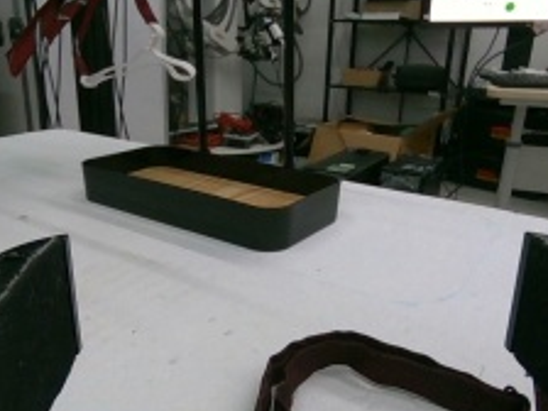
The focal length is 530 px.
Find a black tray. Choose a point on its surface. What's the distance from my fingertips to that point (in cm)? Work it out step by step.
Where the fingertips would meet: at (279, 272), depth: about 11.2 cm
Black tray: at (265, 228), depth: about 33.6 cm
Ahead = object depth - fingertip depth = 33.6 - 11.2 = 22.4 cm
Right of the fingertips: about 0.9 cm
Down from the fingertips: about -1.4 cm
Straight-line distance = sqrt(ahead^2 + right^2 + down^2) = sqrt(22.4^2 + 0.9^2 + (-1.4)^2) = 22.5 cm
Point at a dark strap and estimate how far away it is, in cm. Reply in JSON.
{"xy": [390, 365], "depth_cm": 21.0}
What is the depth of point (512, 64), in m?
1.64
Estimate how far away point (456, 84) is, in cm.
287.6
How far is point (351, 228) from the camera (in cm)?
38.3
